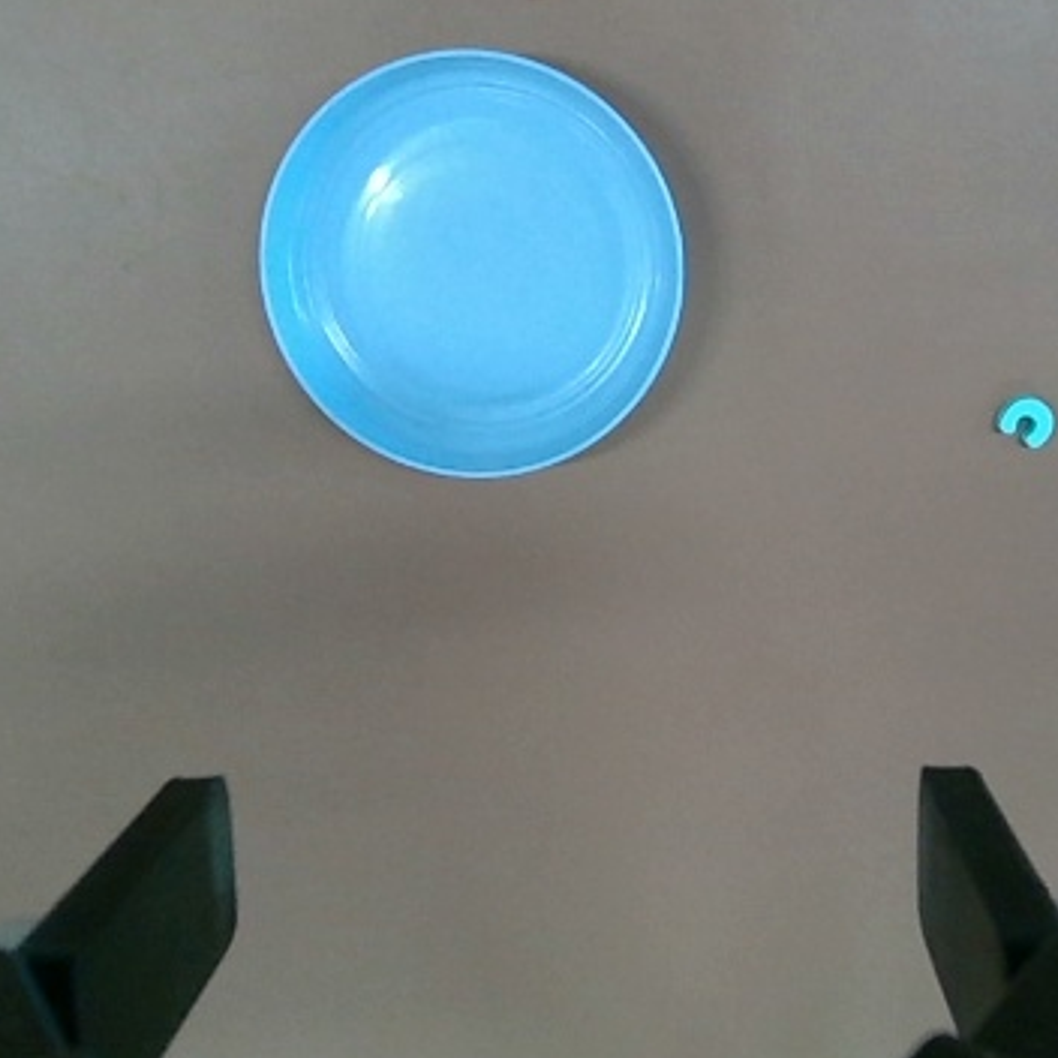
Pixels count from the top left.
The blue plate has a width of 20 centimetres.
